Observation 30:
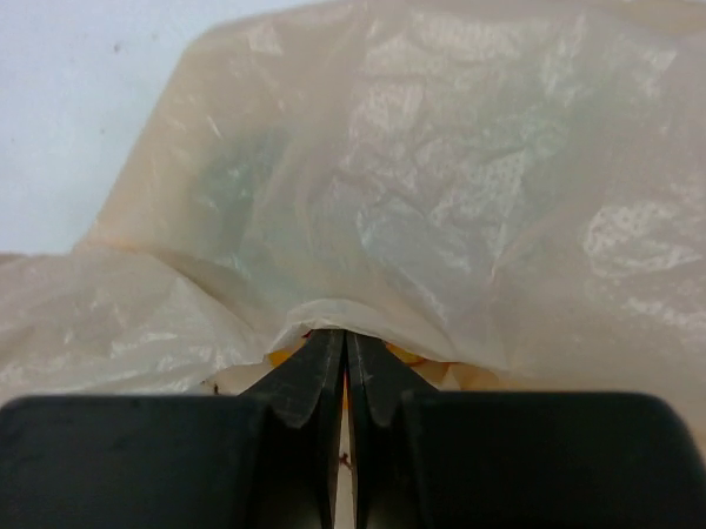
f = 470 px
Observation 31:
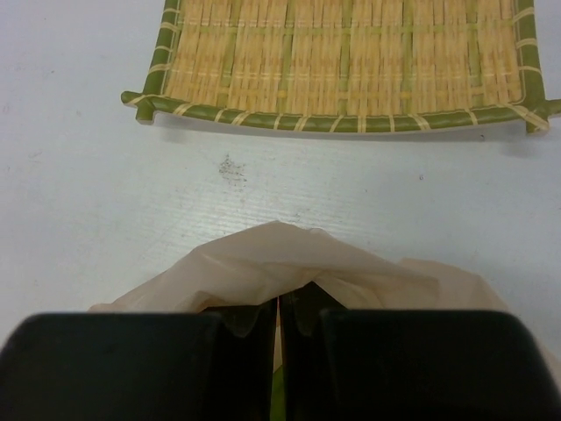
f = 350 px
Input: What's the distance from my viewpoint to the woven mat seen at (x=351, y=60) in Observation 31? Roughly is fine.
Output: 20 cm.
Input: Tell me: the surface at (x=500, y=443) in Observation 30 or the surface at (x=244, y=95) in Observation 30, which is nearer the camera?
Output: The surface at (x=500, y=443) in Observation 30.
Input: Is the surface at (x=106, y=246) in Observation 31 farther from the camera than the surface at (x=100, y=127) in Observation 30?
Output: Nope.
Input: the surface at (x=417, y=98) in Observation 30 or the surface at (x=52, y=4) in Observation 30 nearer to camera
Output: The surface at (x=417, y=98) in Observation 30.
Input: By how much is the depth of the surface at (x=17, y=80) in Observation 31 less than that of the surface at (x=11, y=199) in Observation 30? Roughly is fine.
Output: 9 cm.
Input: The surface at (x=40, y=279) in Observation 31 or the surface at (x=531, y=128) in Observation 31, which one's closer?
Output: The surface at (x=531, y=128) in Observation 31.
